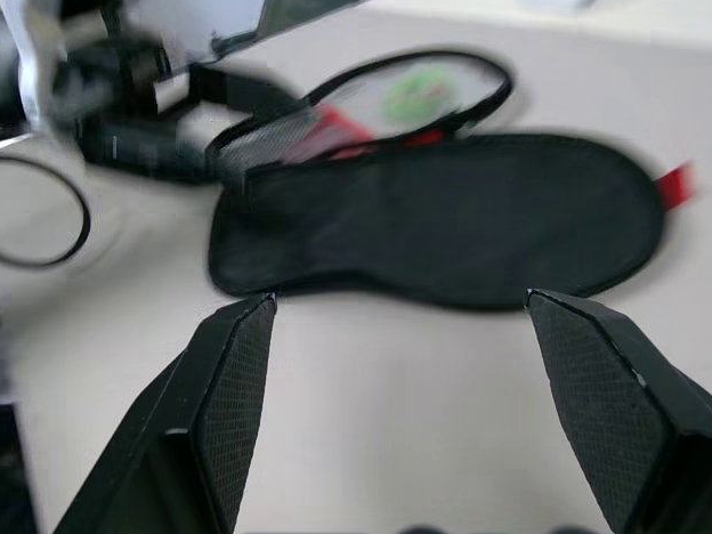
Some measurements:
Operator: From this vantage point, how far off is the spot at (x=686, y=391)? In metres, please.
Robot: The camera is 0.06 m from the spot at (x=686, y=391).
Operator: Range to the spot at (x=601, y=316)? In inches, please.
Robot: Looks like 3 in.
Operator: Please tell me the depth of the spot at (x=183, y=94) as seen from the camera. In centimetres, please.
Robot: About 23 cm from the camera.
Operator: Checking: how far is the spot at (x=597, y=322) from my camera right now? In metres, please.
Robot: Approximately 0.08 m.
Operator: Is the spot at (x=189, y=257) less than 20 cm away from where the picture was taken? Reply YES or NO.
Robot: NO.
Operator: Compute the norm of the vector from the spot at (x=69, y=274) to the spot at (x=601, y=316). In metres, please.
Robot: roughly 0.33 m
